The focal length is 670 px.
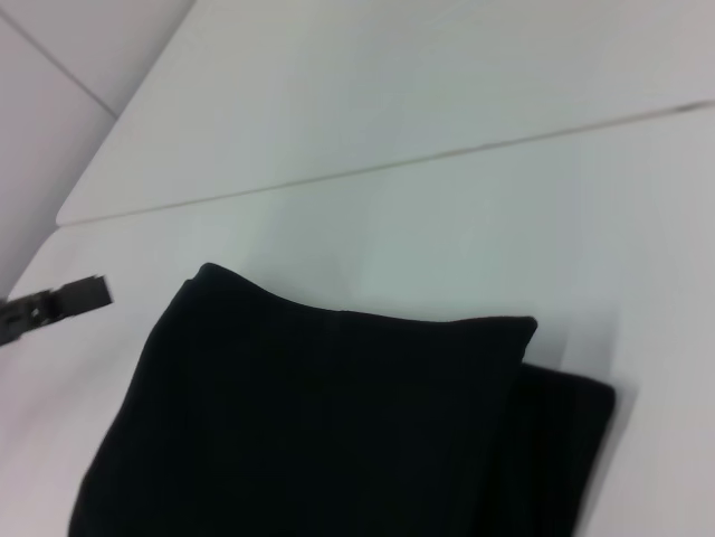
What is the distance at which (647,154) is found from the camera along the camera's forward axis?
1.087 ft

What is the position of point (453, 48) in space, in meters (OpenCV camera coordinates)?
(0.065, -0.161, 0.494)

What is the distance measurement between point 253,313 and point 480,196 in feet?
0.52

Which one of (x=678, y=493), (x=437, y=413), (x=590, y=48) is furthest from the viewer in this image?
(x=590, y=48)

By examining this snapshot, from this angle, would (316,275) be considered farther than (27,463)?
No

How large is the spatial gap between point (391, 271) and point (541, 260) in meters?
0.09

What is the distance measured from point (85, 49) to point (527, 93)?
661mm

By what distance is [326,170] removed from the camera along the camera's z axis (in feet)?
1.63

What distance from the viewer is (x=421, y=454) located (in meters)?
0.30

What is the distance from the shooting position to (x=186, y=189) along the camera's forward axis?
0.62 metres

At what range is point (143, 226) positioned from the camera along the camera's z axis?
634 millimetres

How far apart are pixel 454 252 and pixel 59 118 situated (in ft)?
2.17

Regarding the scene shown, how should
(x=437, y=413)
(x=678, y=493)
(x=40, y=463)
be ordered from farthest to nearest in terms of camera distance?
(x=40, y=463) > (x=437, y=413) > (x=678, y=493)

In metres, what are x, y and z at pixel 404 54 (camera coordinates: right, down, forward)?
(0.032, -0.168, 0.530)

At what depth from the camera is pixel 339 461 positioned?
0.32 meters

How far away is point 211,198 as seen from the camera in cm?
58.3

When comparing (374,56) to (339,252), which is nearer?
(339,252)

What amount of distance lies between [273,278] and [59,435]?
8.13 inches

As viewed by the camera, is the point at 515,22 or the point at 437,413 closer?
the point at 437,413

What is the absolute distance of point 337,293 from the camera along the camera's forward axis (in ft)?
1.33

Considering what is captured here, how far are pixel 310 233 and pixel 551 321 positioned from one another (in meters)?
0.20

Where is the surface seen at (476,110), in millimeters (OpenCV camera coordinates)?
(72, -102, 433)

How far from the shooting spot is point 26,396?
577 mm
